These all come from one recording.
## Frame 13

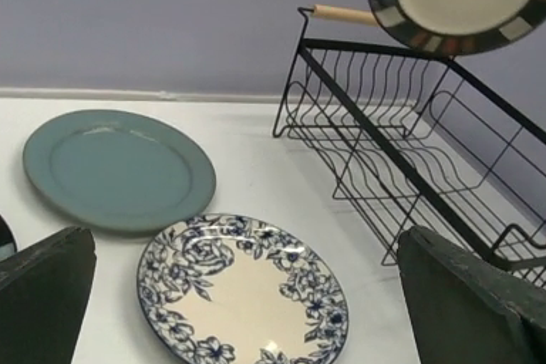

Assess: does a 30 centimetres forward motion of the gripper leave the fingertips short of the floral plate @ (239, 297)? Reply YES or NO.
NO
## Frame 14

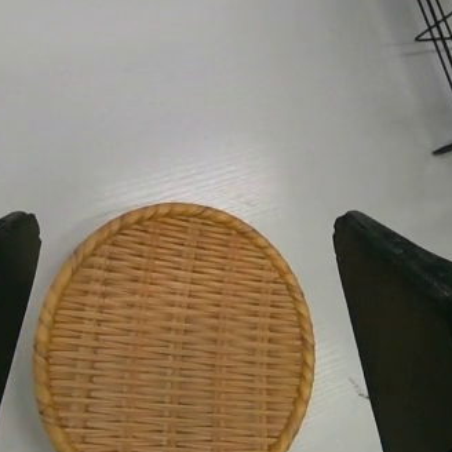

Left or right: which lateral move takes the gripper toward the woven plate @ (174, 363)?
left
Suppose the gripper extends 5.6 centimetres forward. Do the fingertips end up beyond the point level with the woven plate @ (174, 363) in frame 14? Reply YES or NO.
YES
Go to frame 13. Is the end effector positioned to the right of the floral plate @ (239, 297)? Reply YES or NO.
YES
